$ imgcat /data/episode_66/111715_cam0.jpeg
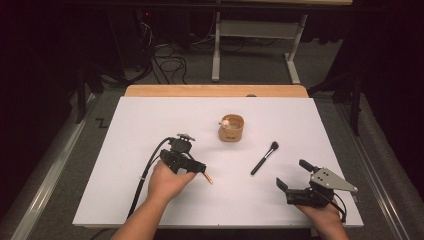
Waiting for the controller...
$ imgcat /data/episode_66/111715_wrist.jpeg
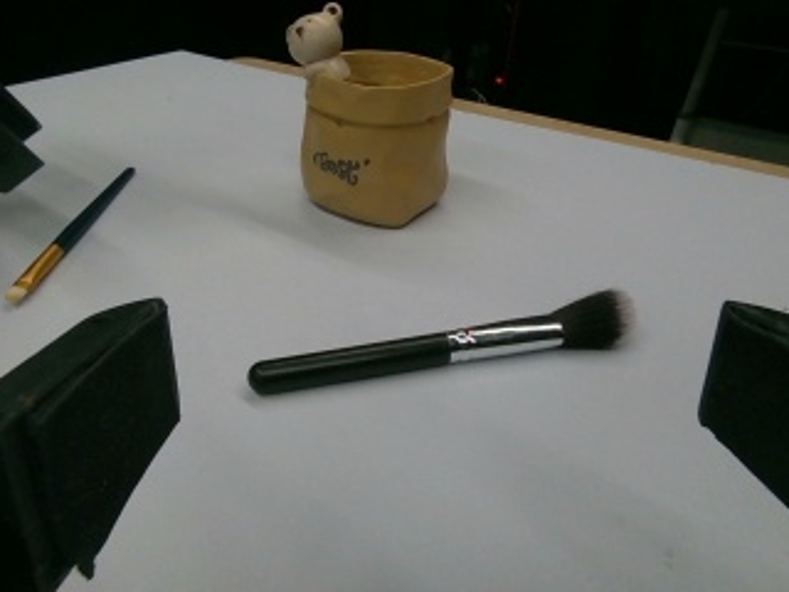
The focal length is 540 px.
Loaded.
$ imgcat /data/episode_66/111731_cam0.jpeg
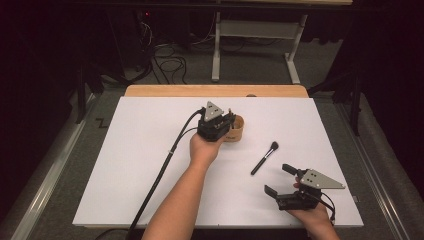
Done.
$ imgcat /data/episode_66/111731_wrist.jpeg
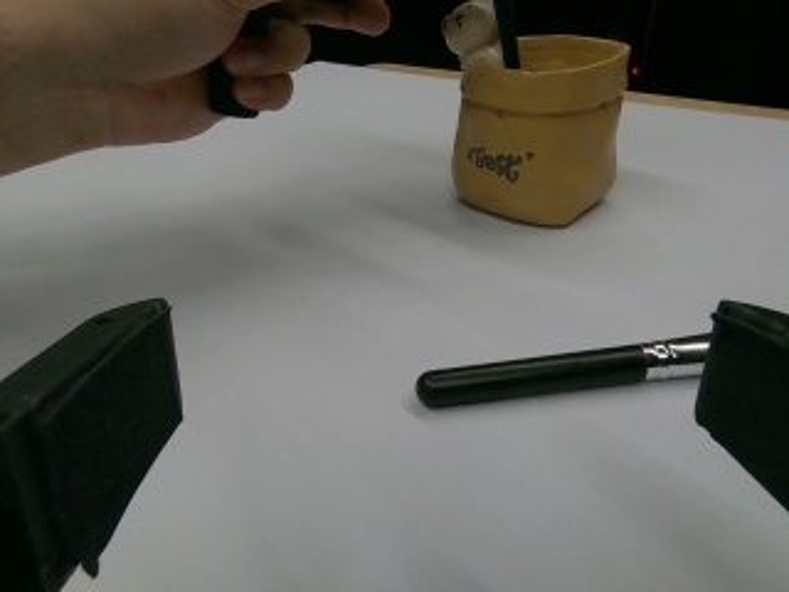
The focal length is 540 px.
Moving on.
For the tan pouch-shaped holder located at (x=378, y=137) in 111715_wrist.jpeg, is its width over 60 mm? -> yes
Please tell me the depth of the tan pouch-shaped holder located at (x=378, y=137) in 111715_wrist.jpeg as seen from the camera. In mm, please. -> Depth: 266 mm.
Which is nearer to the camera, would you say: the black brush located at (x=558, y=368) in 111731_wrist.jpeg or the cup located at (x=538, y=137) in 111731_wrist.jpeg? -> The black brush, I think.
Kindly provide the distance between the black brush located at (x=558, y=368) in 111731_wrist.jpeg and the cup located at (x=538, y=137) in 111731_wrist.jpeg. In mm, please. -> Somewhere around 121 mm.
